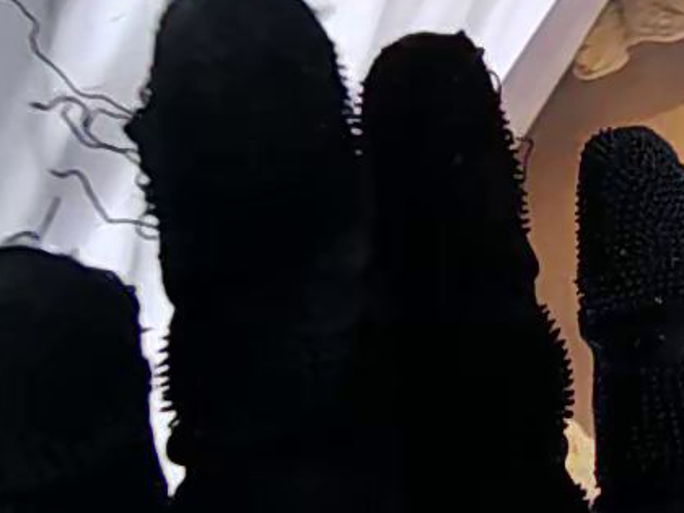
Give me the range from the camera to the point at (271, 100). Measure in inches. ~3.6 inches.
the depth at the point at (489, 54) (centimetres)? ~35.8 centimetres.
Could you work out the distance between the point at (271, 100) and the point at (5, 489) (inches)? ~1.7 inches.
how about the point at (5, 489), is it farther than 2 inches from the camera Yes.
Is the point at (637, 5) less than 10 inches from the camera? No.
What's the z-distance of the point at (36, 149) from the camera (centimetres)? ~18.5 centimetres.
